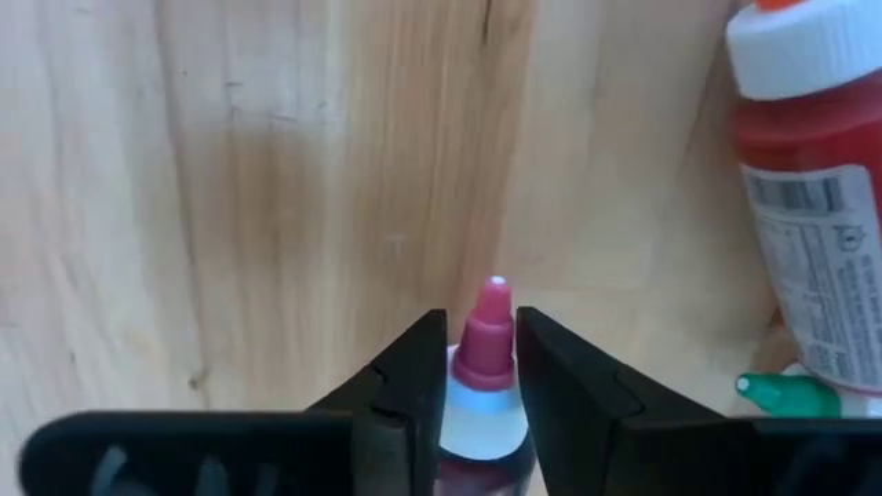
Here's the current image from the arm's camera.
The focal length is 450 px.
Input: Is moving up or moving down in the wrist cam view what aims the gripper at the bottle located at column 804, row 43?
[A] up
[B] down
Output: A
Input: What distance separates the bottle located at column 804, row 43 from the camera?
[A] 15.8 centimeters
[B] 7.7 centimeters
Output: B
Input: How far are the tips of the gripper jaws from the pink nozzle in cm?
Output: 0.9 centimeters.
